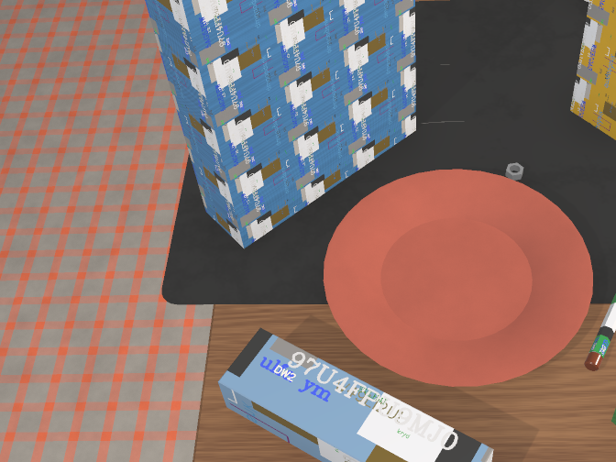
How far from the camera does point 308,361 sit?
2.019ft

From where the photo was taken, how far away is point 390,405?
0.589m

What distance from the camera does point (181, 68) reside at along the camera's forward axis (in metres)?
0.606

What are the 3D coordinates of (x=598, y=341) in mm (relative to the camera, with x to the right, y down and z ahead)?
(203, 77, 634)

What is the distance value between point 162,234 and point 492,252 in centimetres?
110.2

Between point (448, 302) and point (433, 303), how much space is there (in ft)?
0.038

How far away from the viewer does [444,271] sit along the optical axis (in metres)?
0.690

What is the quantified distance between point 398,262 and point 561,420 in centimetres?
17.0

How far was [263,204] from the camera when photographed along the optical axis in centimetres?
71.0

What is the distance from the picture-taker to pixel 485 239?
70.5 centimetres

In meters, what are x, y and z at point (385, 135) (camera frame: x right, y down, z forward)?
(0.065, -0.080, 0.763)

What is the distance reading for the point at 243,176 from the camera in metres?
0.673

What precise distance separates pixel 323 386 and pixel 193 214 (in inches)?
8.57

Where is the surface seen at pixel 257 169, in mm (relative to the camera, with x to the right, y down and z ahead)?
(-38, -46, 679)

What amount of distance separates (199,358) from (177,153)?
1.594 feet

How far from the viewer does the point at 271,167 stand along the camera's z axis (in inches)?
27.12

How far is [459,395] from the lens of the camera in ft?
2.066

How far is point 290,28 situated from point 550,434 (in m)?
0.321
